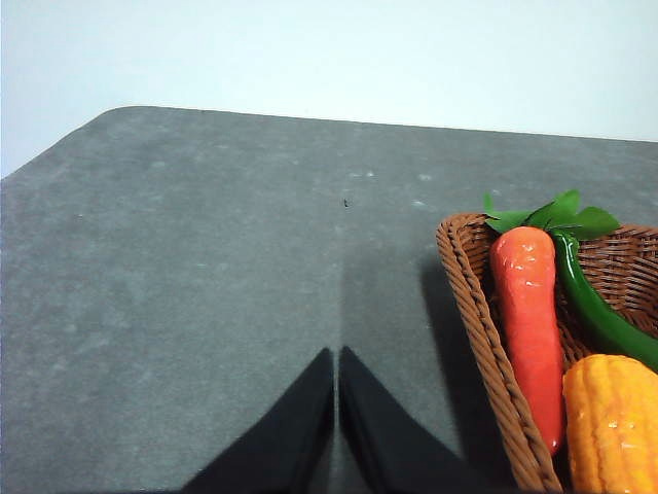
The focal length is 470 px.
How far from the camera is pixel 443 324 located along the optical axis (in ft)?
1.096

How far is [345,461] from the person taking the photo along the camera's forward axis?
24.0 centimetres

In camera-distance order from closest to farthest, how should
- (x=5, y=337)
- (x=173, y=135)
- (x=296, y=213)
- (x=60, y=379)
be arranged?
(x=60, y=379) → (x=5, y=337) → (x=296, y=213) → (x=173, y=135)

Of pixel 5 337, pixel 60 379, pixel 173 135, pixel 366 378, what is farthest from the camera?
pixel 173 135

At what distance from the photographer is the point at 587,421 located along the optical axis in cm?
20.6

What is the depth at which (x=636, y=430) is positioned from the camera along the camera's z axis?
0.191 m

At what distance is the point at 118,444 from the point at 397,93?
608 mm

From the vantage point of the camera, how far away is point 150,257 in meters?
0.376

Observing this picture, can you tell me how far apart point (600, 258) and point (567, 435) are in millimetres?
171

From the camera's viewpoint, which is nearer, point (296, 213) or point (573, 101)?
point (296, 213)

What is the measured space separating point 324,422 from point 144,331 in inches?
9.68

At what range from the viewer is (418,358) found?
303 mm

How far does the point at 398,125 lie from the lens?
743 millimetres

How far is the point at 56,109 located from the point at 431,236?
0.617 metres

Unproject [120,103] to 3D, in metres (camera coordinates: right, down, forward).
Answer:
(-0.334, -0.216, 0.709)

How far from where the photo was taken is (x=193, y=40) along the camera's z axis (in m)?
0.663

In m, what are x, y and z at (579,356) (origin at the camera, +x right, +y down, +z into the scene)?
(0.151, 0.070, 0.298)

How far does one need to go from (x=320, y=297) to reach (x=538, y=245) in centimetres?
15.6

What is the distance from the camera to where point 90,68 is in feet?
2.237

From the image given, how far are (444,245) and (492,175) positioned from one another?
325mm

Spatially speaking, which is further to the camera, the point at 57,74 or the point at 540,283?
the point at 57,74

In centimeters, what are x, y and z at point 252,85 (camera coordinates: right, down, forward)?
(-13.4, -23.9, 69.8)

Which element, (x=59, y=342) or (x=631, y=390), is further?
(x=59, y=342)
